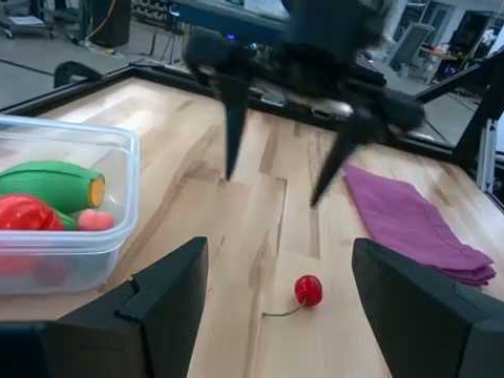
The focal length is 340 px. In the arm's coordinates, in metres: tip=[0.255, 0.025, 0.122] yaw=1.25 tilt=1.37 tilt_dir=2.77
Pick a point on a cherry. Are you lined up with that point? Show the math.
Cherry: at (307, 291)
Spot straight below the gripper: below the picture
Error right in the picture ≈ 0.060 m
Error up in the picture ≈ 0.101 m
Picture right, in the arm's axes = (cos(yaw), sin(yaw)) = (cos(1.25), sin(1.25)) = (0.315, 0.949)
Picture up, in the arm's axes = (-sin(yaw), cos(yaw)) = (-0.949, 0.315)
Move = error right × picture right + error up × picture up = 0.060 × (0.315, 0.949) + 0.101 × (-0.949, 0.315) = (-0.077, 0.089) m
Target = tip + move = (0.255, 0.025) + (-0.077, 0.089) = (0.178, 0.114) m
Distance to move = √((-0.077)² + 0.089²) = 0.118 m
Lined up (within 0.02 m)? 0.118 ≥ 0.02, so no
